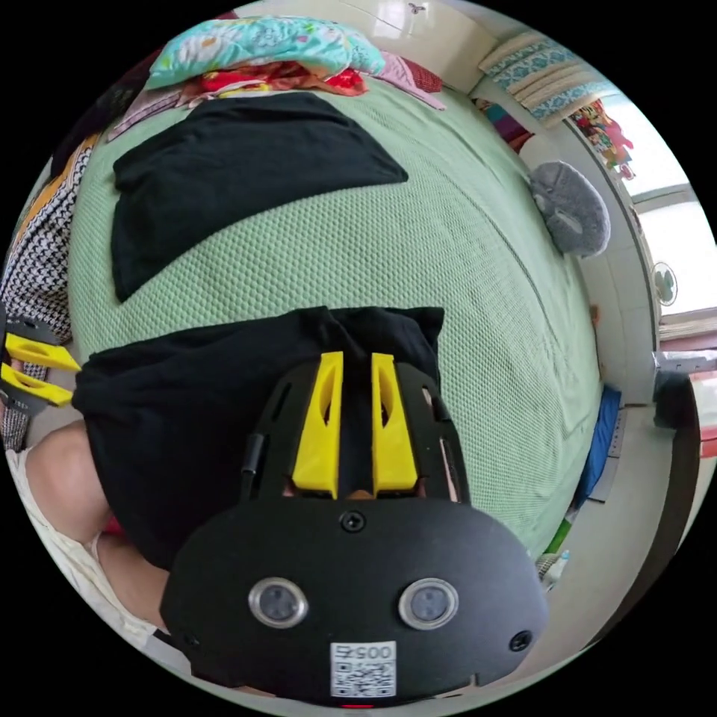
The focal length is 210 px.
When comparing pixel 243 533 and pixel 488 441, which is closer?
pixel 243 533

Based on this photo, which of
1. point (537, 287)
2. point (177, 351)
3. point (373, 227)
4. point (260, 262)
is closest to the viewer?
point (177, 351)

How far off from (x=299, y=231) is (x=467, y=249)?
9.04 inches

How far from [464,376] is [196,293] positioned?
293 millimetres

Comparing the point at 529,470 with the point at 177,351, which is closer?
the point at 177,351

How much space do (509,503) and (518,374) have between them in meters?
0.23

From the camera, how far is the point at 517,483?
0.27 metres

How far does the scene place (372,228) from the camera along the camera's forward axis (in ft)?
0.65

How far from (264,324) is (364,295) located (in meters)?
0.10

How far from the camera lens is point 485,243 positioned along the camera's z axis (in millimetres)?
269

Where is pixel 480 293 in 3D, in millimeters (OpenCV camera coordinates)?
(168, -96, 251)

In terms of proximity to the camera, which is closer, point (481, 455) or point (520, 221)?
point (481, 455)

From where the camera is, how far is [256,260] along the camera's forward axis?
0.16 m

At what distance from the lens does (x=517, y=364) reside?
10.79 inches

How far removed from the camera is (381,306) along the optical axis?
0.642 feet

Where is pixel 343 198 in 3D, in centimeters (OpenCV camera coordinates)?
(-1.8, -18.0, 18.7)

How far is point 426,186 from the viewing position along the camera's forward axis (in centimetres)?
23.5

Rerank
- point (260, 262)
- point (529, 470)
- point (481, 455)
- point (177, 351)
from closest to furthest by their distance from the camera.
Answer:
point (177, 351), point (260, 262), point (481, 455), point (529, 470)

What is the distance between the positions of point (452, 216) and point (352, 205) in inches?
6.44

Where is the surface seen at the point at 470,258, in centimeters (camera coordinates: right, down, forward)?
(15.7, -14.7, 25.1)

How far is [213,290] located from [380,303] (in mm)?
156

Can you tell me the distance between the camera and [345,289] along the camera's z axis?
0.611 ft

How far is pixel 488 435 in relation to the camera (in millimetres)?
242
